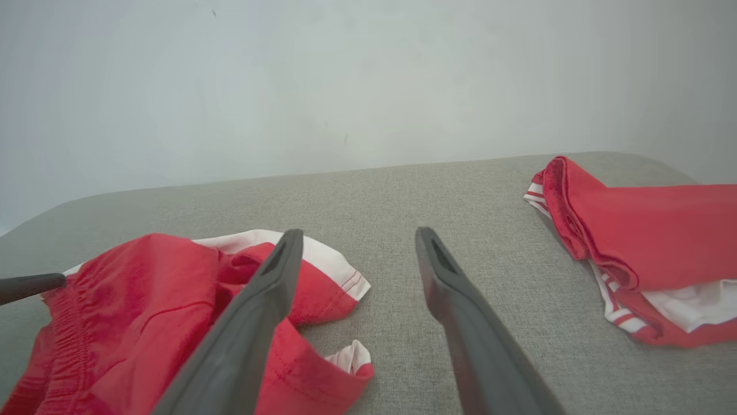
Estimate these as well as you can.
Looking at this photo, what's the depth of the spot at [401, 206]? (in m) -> Around 0.307 m
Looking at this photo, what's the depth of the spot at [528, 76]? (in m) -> Around 0.464 m
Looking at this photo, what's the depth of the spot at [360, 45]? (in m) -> Around 0.466 m
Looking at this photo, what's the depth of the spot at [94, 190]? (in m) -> Around 0.686 m
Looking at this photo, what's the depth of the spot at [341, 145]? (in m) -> Around 0.564 m
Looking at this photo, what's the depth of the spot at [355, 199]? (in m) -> Around 0.331 m
